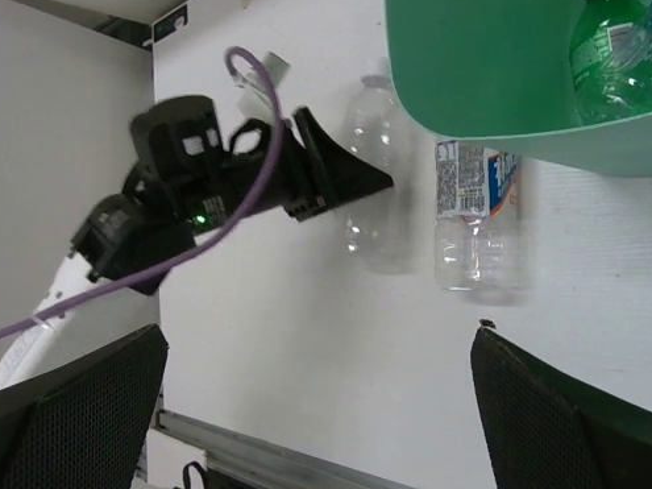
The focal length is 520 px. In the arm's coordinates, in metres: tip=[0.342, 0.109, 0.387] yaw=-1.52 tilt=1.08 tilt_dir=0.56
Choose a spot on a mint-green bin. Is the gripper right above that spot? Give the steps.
Mint-green bin: at (480, 20)
Spot straight below the gripper: (635, 295)
Offset right in the picture ≈ -0.049 m
Offset up in the picture ≈ 0.177 m
Picture right, in the arm's axes = (cos(yaw), sin(yaw)) = (cos(-1.52), sin(-1.52)) = (0.051, -0.999)
Picture up, in the arm's axes = (-sin(yaw), cos(yaw)) = (0.999, 0.051)
Move = offset right × picture right + offset up × picture up = -0.049 × (0.051, -0.999) + 0.177 × (0.999, 0.051) = (0.174, 0.058) m
Target = tip + move = (0.342, 0.109) + (0.174, 0.058) = (0.516, 0.167) m
Distance to move = √(0.174² + 0.058²) = 0.183 m
Lined up (within 0.02 m)? 0.183 ≥ 0.02, so no
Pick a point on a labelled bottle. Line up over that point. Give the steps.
Labelled bottle: at (477, 227)
Spot straight below the gripper: (635, 295)
Offset right in the picture ≈ -0.117 m
Offset up in the picture ≈ 0.059 m
Picture right, in the arm's axes = (cos(yaw), sin(yaw)) = (cos(-1.52), sin(-1.52)) = (0.051, -0.999)
Picture up, in the arm's axes = (-sin(yaw), cos(yaw)) = (0.999, 0.051)
Move = offset right × picture right + offset up × picture up = -0.117 × (0.051, -0.999) + 0.059 × (0.999, 0.051) = (0.053, 0.120) m
Target = tip + move = (0.342, 0.109) + (0.053, 0.120) = (0.395, 0.229) m
Distance to move = √(0.053² + 0.120²) = 0.131 m
Lined up to begin with (within 0.02 m)? 0.131 ≥ 0.02, so no
